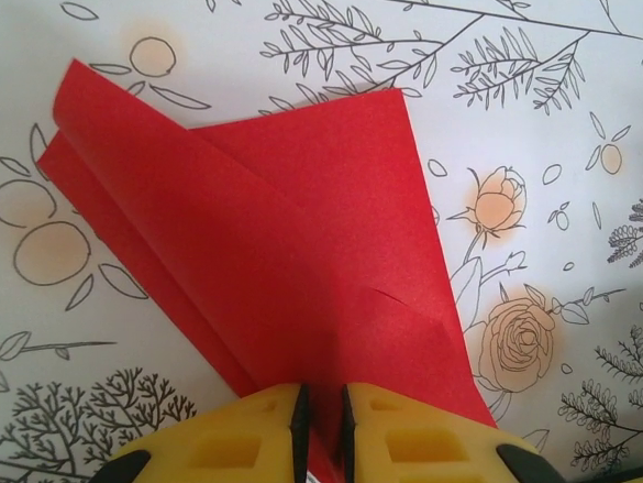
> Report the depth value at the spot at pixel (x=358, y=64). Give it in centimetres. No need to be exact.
It's 10 centimetres away.
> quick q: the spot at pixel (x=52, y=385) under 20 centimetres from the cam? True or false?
true
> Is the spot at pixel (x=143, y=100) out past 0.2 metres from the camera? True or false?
false
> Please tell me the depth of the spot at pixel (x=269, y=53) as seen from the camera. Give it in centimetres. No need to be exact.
Somewhere near 9 centimetres.
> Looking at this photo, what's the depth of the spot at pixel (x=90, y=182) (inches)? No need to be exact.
The spot at pixel (x=90, y=182) sits about 3 inches away.
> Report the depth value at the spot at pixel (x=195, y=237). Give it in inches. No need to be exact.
Looks like 3 inches.
